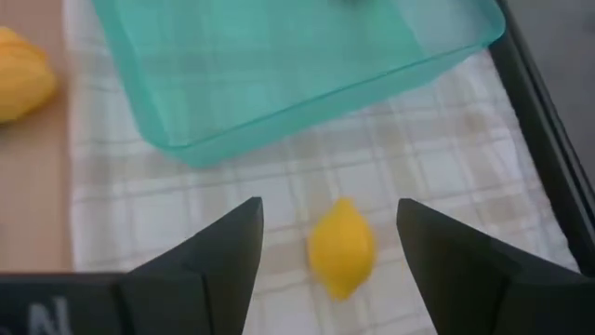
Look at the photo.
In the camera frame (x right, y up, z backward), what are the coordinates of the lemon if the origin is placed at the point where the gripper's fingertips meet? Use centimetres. (1.6, -2.9, -6.7)
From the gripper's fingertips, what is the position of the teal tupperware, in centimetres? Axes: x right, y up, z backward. (-2.5, 10.0, -13.7)
